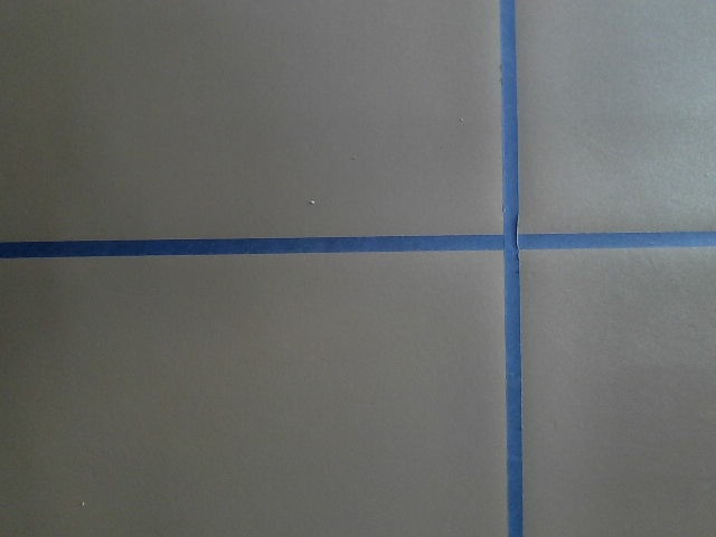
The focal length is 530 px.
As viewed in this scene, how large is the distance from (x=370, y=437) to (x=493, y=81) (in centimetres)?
24.7

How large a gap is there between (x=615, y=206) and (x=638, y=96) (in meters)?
0.074

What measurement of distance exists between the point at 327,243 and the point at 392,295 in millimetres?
54

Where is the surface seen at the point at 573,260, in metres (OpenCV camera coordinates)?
(0.142, -0.012, 0.347)

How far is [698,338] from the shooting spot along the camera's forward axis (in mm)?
350

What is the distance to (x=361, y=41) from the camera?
34.2 centimetres

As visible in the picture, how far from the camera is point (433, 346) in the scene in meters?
0.344

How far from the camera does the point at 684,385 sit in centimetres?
35.0

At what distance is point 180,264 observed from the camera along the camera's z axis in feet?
1.112

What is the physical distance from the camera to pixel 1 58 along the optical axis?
33.4 centimetres

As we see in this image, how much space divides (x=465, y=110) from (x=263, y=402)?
231 millimetres

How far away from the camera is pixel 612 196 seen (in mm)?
348

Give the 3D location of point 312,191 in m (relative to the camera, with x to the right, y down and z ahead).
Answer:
(-0.029, -0.056, 0.342)

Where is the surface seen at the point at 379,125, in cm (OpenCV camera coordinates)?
(1.4, -9.9, 34.3)

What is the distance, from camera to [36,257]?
0.336 meters

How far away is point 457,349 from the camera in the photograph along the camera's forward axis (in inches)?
13.58

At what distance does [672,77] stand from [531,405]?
237 mm

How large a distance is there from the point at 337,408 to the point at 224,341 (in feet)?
0.279
